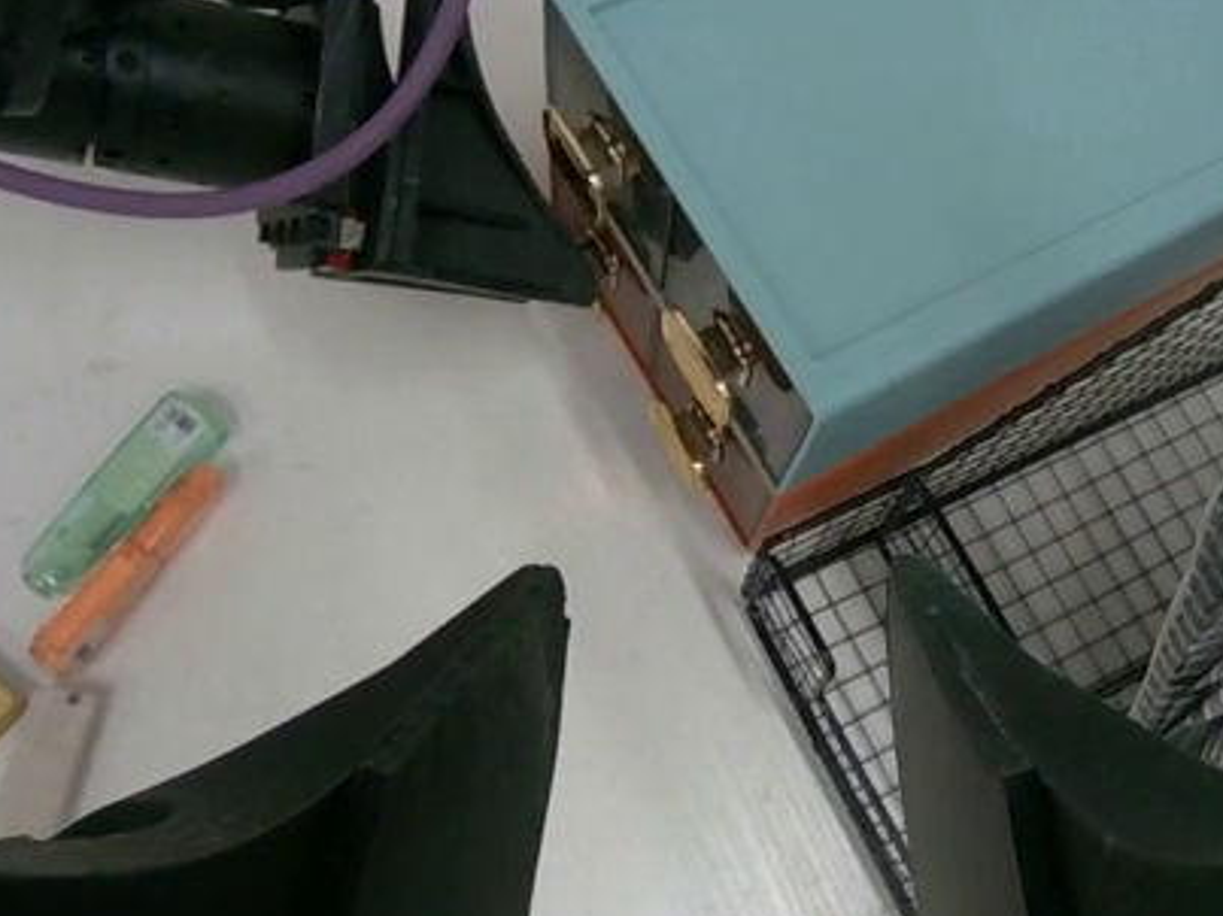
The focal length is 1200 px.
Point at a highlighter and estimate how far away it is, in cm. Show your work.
Pixel: (116, 583)
Edges: (47, 667), (218, 470)
Size in pixels = √((218 − 47)² + (667 − 470)²) = 261 px
True size ≈ 8.4 cm
Depth = focal length × true size / size in pixels = 1200 × 8.4 / 261 = 38.6 cm
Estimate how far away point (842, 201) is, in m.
0.35
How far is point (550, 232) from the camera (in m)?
0.40
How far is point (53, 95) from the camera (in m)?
0.32
